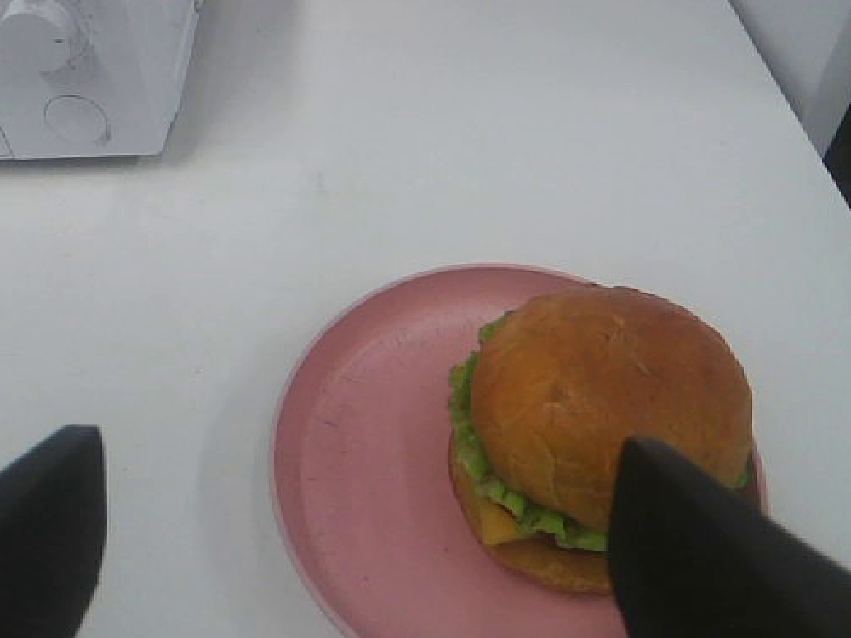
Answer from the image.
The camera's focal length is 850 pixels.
### how much to move the arm left or right and up or down so it lines up with the white boxy microwave at (11, 31)
Use centimetres. Reply in plain English.
In the wrist camera view, aligning the jaws with the white boxy microwave at (11, 31) takes a move of 17.6 cm left and 2.9 cm up.

### my fingertips and the round pink plate at (366, 473), less than 15 cm apart?
No.

### How far would the fingers have to move in a straight line to touch the tall golden-bun burger at (603, 429) in centimetres? Reply in plain English.
Measured at the fingertips, my distance to the tall golden-bun burger at (603, 429) is 18.6 cm.

### Along the direction of approach, how far does the white boxy microwave at (11, 31) lie ahead of the tips in centimetres? Reply in plain English.
The along-axis distance from the fingertips to the white boxy microwave at (11, 31) works out to 36.1 cm.

